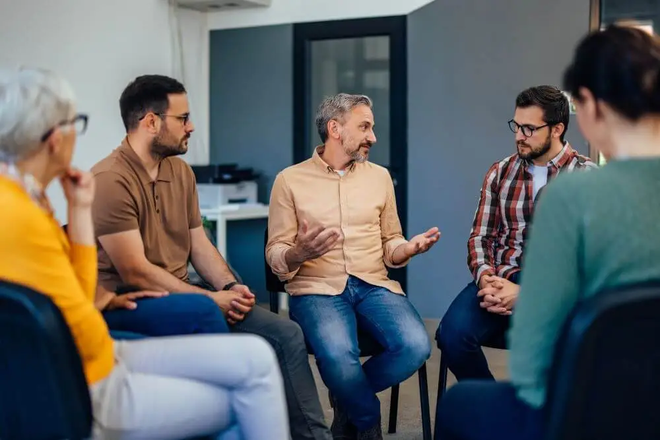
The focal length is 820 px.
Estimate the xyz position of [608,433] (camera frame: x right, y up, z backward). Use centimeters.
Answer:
(46, -36, -137)

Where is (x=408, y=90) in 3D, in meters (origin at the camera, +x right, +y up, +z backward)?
(0.53, 0.86, -5.47)

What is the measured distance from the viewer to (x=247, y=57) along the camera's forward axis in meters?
6.05

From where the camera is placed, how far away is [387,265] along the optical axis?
119 inches

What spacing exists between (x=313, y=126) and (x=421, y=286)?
1432 mm

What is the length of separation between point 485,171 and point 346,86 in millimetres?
1300

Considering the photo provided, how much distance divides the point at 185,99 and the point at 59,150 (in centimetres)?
109

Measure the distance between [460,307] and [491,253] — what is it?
0.88 ft

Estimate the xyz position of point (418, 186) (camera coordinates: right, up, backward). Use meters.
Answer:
(0.59, 0.22, -5.43)

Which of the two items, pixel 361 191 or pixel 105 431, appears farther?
pixel 361 191

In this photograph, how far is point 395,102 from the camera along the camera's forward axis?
18.4ft

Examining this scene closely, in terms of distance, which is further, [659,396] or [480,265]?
[480,265]

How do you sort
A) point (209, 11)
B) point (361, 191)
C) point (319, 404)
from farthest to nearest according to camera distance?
1. point (209, 11)
2. point (361, 191)
3. point (319, 404)

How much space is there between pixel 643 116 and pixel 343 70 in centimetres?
452

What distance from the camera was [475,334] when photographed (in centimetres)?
275

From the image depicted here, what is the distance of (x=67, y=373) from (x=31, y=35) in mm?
3966

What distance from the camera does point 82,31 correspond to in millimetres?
5266

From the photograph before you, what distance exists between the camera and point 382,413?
3373 millimetres

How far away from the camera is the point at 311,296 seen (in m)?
2.82

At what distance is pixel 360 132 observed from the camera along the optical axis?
3.05m

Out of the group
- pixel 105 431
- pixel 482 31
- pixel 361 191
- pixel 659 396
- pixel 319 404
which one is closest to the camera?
pixel 659 396

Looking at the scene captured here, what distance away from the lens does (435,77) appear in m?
5.33

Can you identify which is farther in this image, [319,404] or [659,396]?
[319,404]
